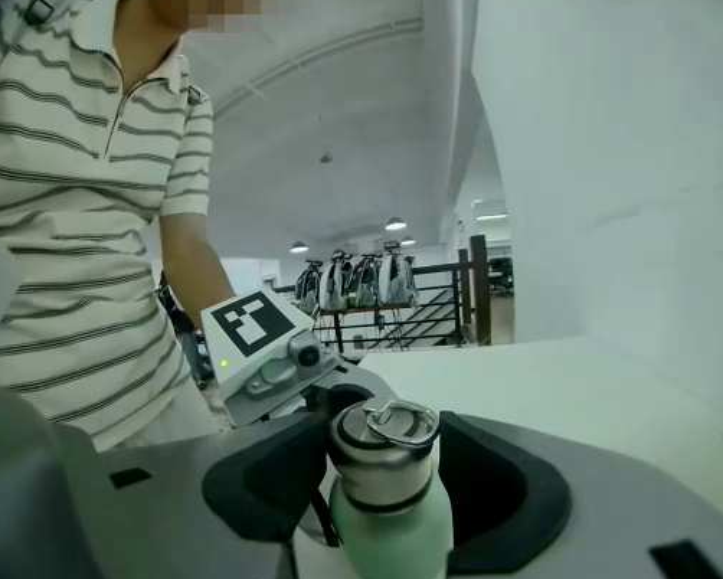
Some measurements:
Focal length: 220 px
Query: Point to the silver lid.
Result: (383, 457)
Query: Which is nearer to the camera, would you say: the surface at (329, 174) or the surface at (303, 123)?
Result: The surface at (303, 123).
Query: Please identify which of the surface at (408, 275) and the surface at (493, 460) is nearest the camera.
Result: The surface at (493, 460).
